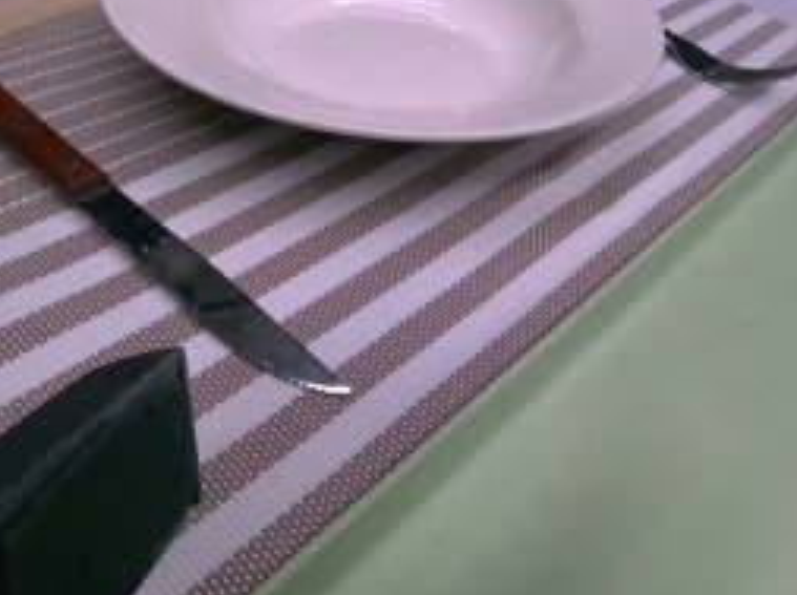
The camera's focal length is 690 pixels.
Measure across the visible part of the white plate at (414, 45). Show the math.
True size ≈ 18.4 cm
Edge pixels: (130, 45), (659, 45)
Size in pixels = 659 - 130 = 529 px
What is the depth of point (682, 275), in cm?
22.1
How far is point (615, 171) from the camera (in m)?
0.26
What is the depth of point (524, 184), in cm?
24.8
